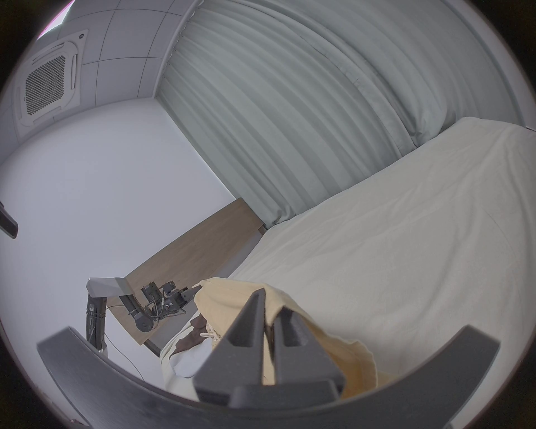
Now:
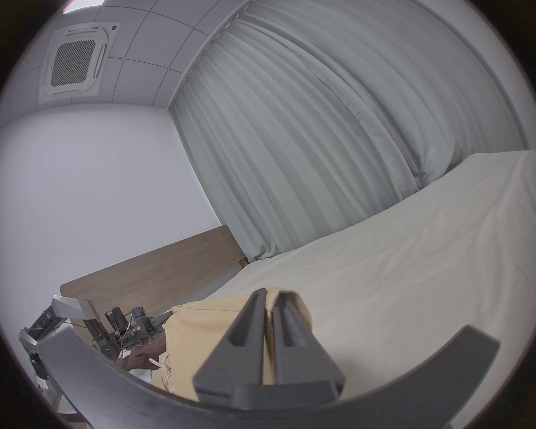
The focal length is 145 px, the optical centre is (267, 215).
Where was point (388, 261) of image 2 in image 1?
[392, 208]
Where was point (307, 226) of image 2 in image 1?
[318, 187]
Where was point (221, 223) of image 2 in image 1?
[235, 197]
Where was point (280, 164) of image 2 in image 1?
[285, 133]
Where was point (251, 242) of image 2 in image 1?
[268, 209]
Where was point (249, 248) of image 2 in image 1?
[266, 214]
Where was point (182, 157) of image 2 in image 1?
[183, 141]
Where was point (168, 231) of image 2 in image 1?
[190, 214]
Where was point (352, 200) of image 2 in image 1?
[356, 160]
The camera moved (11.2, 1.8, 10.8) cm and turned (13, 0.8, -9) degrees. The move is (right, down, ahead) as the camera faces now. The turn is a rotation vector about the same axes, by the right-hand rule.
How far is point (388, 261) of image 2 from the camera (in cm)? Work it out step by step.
Match in image 1: (392, 208)
Lens distortion: too large to triangulate
Estimated depth ~ 31.9 cm
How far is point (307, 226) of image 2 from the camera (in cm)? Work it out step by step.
Match in image 1: (318, 187)
Lens distortion: small
Without the rotation = (318, 187) rotated by (-13, -0.8, 9) degrees = (316, 228)
Disparity in x = 316 - 307 = 9 px, too small to triangulate
Estimated depth ~ 106.1 cm
